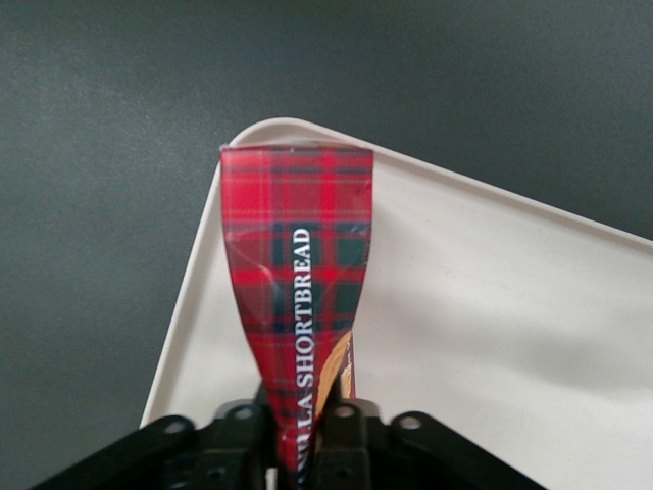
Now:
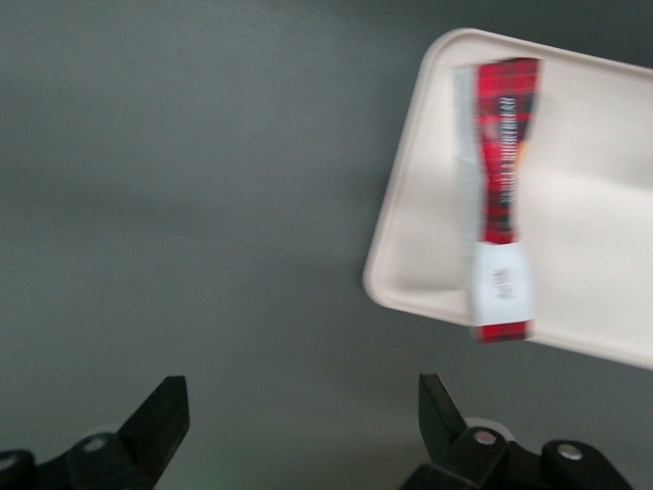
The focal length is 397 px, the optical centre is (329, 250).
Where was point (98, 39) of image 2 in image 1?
out of view
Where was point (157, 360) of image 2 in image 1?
out of view
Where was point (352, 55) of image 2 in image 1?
[91, 131]
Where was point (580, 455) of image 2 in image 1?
on the gripper
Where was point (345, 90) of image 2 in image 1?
[74, 187]
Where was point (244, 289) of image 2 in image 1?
out of view
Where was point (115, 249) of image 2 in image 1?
out of view
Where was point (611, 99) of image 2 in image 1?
[508, 245]
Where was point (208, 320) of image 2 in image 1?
out of view
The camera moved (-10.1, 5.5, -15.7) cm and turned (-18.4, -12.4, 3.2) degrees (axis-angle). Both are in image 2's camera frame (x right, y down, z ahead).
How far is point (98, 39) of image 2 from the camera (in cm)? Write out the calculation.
Same point in image 1: out of view, so can't triangulate
Depth ≈ 35.7 cm
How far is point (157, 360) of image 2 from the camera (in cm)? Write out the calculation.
Same point in image 1: out of view, so can't triangulate
Depth ≈ 49.1 cm
